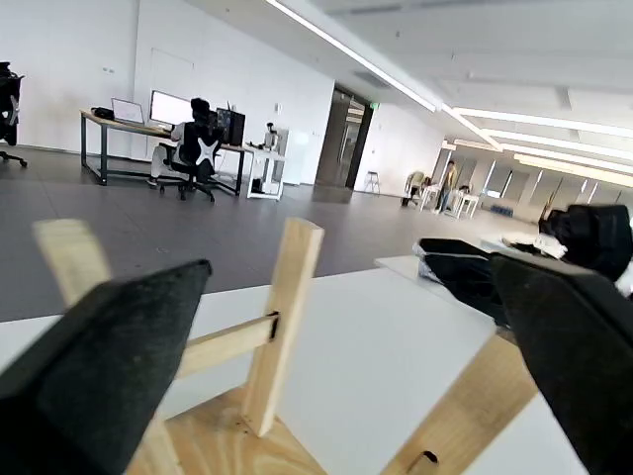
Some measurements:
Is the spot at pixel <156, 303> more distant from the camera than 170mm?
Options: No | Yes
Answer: No
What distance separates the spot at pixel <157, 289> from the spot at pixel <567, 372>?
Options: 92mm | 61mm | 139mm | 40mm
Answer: 92mm
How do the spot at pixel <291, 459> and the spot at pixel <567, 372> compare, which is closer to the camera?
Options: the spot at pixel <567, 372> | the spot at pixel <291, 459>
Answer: the spot at pixel <567, 372>
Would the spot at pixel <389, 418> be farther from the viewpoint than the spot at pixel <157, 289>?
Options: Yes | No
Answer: Yes
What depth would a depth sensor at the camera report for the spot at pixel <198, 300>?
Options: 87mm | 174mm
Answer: 87mm
